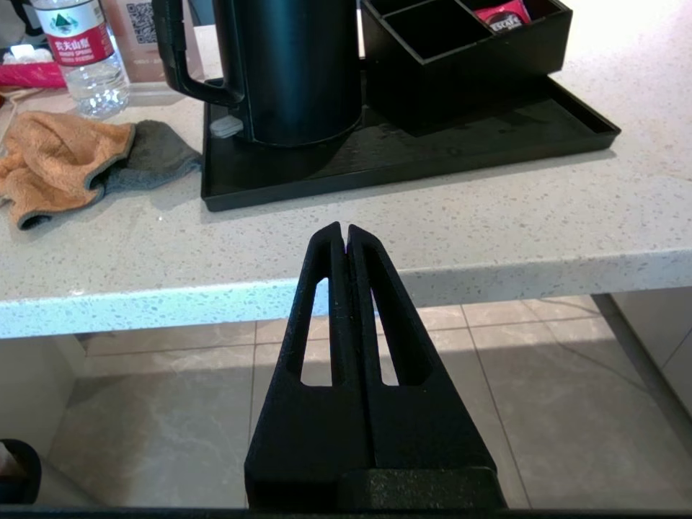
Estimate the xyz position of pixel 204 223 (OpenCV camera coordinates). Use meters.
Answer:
(-0.120, -0.031, 0.384)

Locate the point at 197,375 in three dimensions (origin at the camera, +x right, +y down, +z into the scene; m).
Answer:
(-0.433, 0.337, 1.324)

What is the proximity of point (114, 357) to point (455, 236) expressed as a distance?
131.9 cm

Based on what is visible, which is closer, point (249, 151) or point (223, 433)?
point (249, 151)

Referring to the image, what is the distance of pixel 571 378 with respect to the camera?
128.4 centimetres

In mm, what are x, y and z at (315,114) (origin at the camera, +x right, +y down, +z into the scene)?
(-29, -136, 436)

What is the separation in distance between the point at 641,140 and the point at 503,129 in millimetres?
118

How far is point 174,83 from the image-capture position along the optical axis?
38.8 centimetres

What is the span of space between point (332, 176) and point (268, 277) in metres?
0.109

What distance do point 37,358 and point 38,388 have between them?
79mm

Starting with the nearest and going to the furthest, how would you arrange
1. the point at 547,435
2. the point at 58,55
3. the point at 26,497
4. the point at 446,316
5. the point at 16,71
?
the point at 58,55 < the point at 16,71 < the point at 26,497 < the point at 547,435 < the point at 446,316

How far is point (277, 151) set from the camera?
45.2 cm

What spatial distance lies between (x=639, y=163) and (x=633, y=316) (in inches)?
42.36

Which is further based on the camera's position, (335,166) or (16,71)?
(16,71)

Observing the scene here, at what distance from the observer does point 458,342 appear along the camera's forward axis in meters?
1.368

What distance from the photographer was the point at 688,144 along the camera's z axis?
0.433 m

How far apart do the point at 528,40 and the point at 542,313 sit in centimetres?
110.5

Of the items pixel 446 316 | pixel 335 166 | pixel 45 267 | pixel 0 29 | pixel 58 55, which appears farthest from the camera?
pixel 446 316

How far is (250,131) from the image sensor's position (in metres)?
0.452

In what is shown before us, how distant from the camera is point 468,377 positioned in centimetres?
129.5

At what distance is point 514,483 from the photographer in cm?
110.6

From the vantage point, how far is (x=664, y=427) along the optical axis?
46.76 inches

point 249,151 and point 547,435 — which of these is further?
point 547,435
